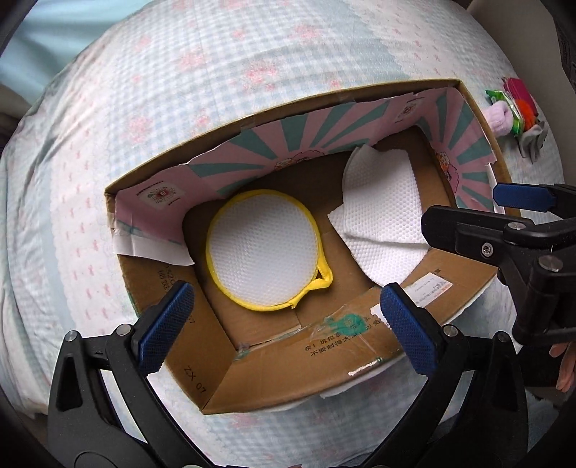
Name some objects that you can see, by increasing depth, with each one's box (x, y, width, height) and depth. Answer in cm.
1. cardboard box: [106, 80, 404, 334]; 16.9 cm
2. round white yellow-trimmed pad: [206, 190, 126, 121]; 19.3 cm
3. white textured cloth: [328, 205, 100, 81]; 19.5 cm
4. white textured cloth: [343, 145, 83, 99]; 20.3 cm

